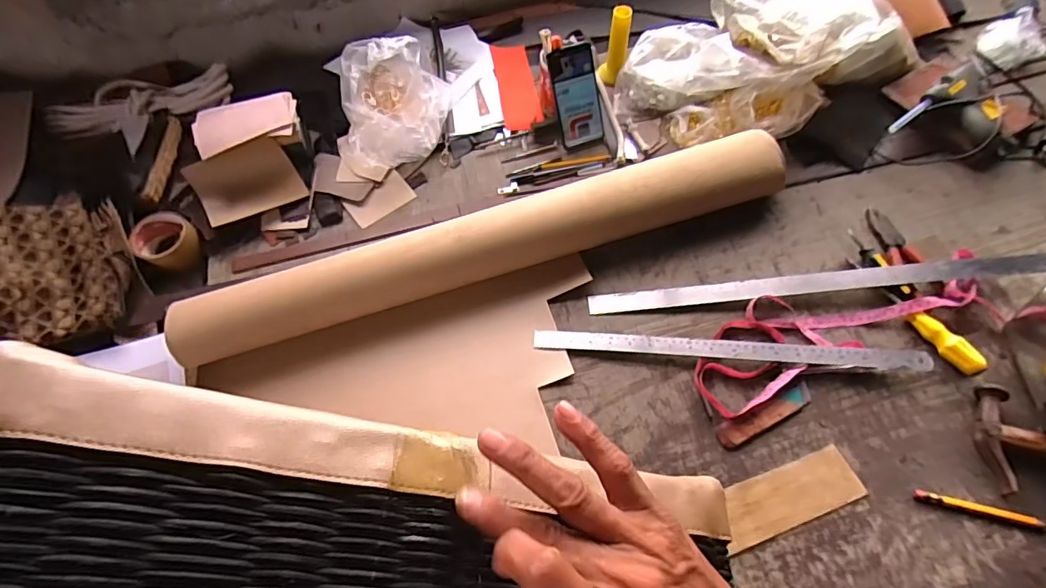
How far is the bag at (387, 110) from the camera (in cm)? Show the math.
Edges: (394, 36), (394, 167)
Actual size across the line of sight: about 22.2 cm
Size in pixels = 167 - 36 = 131 px
Focal length: about 530 px
Depth = focal length * actual size / size in pixels = 530 * 22.2 / 131 = 89.8 cm
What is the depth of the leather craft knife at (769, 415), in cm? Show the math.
Edges: (717, 440), (810, 393)
Actual size across the line of sight: about 12.5 cm
Size in pixels = sqrt((810 - 717)^2 + (440 - 393)^2) = 104 px
Depth = focal length * actual size / size in pixels = 530 * 12.5 / 104 = 63.7 cm
